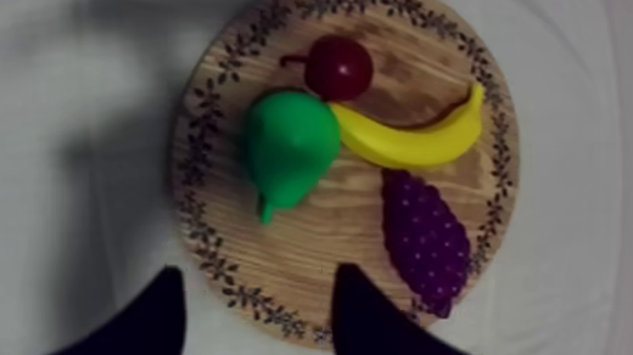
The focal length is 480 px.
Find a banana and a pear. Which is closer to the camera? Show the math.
Banana: pixel (396, 148), depth ≈ 33.6 cm
Pear: pixel (291, 123), depth ≈ 30.5 cm
Comparison: 30.5 < 33.6
Answer: pear
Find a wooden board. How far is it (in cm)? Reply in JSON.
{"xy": [268, 264], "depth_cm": 35.0}
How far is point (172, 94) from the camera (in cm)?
32.6
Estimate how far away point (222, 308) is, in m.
0.35
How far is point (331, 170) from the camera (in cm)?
36.1
